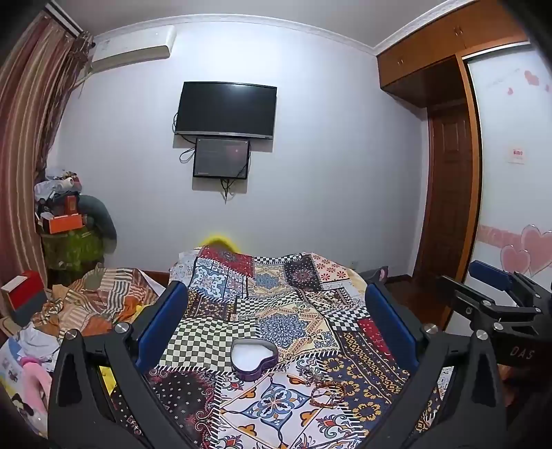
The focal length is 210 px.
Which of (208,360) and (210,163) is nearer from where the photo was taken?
(208,360)

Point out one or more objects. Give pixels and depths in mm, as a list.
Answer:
- patchwork bedspread [276, 311]: 561 mm

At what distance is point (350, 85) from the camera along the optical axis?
157.9cm

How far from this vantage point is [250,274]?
878mm

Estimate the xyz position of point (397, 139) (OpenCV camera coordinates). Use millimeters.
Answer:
(1219, -835, 1774)

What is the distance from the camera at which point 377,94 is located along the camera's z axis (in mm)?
1648

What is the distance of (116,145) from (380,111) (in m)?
2.387

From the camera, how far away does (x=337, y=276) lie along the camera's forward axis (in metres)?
0.883

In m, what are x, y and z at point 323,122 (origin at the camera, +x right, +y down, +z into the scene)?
(0.390, -0.826, 1.595)

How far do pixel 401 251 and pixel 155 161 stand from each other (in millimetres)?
2493

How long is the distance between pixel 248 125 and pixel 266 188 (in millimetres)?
491

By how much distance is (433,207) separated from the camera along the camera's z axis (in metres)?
1.773

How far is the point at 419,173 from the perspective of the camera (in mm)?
1903

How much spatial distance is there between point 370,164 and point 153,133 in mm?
1852

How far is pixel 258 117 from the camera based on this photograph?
142.2 cm

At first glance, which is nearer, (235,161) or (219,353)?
(219,353)

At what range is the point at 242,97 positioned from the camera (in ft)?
4.484

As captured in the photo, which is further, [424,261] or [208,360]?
[424,261]
